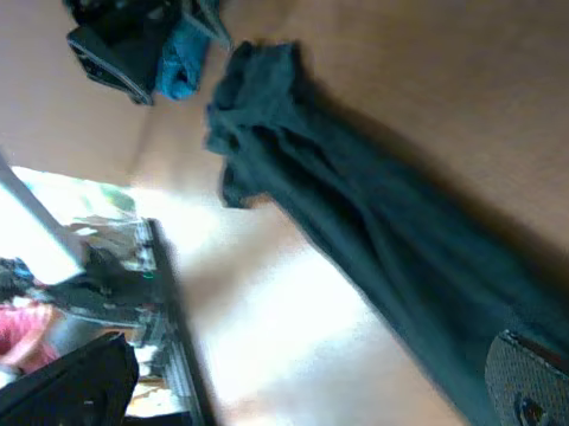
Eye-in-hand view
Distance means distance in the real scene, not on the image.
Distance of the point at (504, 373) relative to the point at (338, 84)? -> 0.308 meters
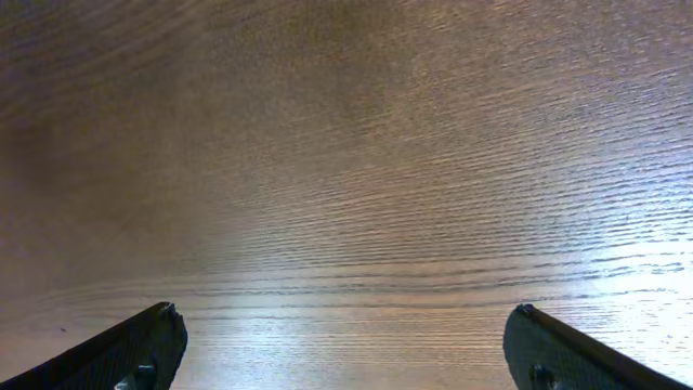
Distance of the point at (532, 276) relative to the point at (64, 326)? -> 0.384 meters
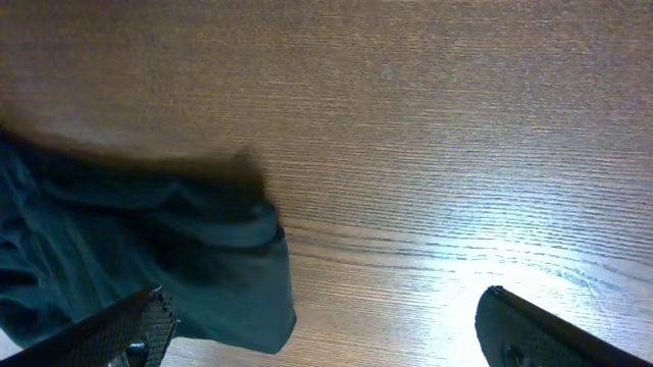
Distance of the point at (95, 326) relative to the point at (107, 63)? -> 0.192 meters
